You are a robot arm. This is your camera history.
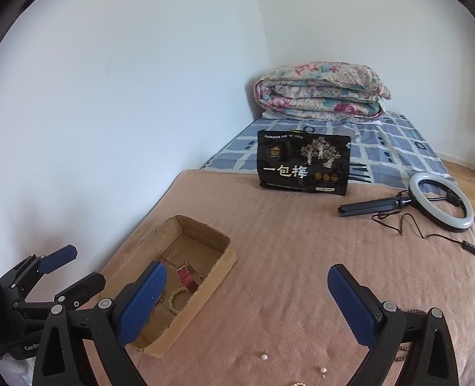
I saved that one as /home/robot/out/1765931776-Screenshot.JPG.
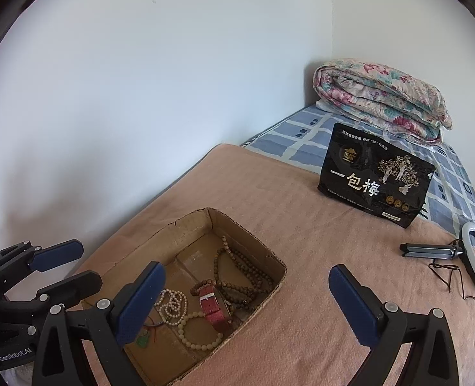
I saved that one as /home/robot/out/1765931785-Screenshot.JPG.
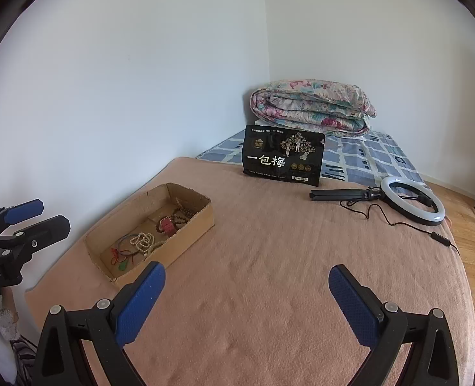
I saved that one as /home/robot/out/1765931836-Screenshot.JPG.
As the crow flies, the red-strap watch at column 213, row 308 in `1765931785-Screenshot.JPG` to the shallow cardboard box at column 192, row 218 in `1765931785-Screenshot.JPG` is 150mm.
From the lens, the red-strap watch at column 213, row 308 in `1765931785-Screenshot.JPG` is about 192mm away.
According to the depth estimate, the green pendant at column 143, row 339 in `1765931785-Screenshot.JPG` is 199mm from the camera.
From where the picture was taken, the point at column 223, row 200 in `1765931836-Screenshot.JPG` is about 509mm away.
